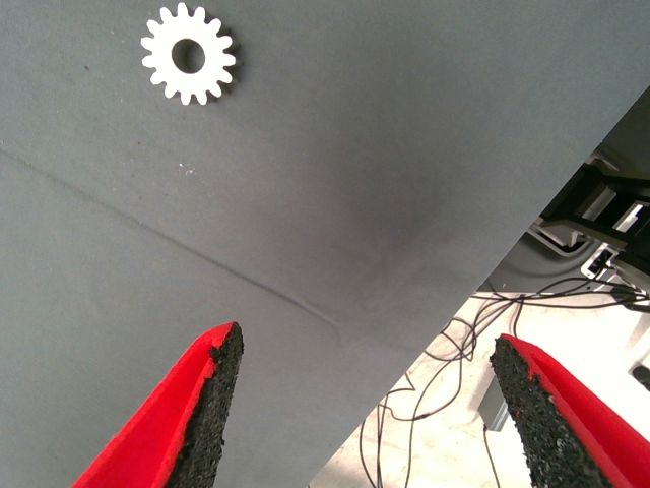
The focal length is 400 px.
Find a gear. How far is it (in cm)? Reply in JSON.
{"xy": [181, 27], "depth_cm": 17.3}
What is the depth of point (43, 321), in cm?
24.8
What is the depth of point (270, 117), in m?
0.21
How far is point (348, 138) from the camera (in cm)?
22.0
